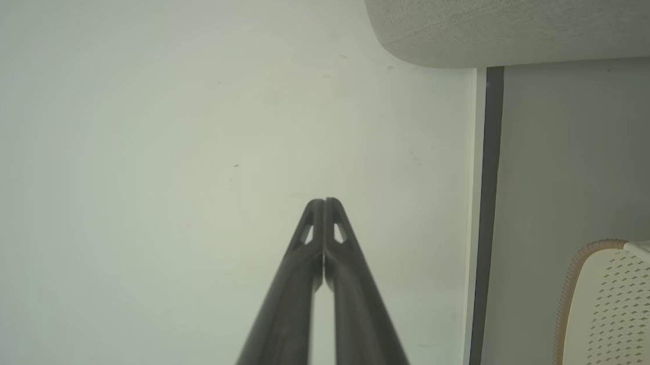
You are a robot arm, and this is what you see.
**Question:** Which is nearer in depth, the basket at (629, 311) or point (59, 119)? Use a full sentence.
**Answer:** Between the basket at (629, 311) and point (59, 119), the one that comes first in depth is the basket at (629, 311).

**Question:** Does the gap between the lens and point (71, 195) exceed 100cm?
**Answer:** no

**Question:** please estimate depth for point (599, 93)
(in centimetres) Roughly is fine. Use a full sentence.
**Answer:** The z-distance from the camera to point (599, 93) is 38cm.

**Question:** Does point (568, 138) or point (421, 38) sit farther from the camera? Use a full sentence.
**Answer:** Measured from the camera, the farther of point (568, 138) and point (421, 38) is point (568, 138).

